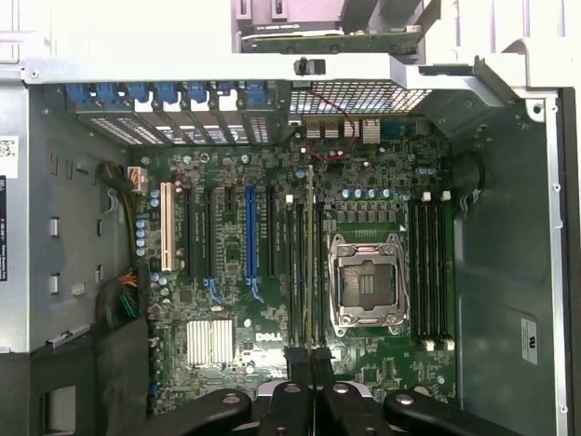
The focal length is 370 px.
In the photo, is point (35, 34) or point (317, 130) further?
point (317, 130)

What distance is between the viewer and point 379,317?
0.367 meters

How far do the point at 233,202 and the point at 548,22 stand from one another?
406 mm

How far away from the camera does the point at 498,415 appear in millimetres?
296

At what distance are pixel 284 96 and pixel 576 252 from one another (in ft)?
0.748

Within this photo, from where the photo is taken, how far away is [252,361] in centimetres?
36.2

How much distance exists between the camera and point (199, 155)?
0.372 metres

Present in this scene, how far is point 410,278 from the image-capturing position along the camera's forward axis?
37.0 cm

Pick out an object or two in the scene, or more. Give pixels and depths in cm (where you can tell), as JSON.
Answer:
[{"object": "empty processor socket", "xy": [370, 279], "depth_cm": 36.9}, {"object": "ram", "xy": [310, 257]}]

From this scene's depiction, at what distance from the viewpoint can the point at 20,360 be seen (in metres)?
0.216

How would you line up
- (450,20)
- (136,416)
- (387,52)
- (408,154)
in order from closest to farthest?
1. (136,416)
2. (387,52)
3. (408,154)
4. (450,20)

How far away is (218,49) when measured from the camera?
0.394 metres

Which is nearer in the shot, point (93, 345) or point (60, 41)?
point (93, 345)

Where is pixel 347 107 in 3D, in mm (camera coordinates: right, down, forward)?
(50, -97, 324)

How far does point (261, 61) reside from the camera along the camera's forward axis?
22.4 cm

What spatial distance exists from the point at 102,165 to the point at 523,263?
33.8 centimetres

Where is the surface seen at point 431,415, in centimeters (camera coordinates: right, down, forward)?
(3.6, 5.0, 9.2)

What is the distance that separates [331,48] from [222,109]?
13.2cm
